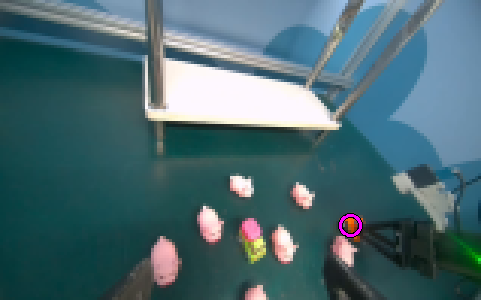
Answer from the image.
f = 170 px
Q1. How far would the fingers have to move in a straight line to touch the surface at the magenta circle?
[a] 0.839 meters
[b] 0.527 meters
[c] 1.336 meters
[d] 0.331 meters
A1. [d]

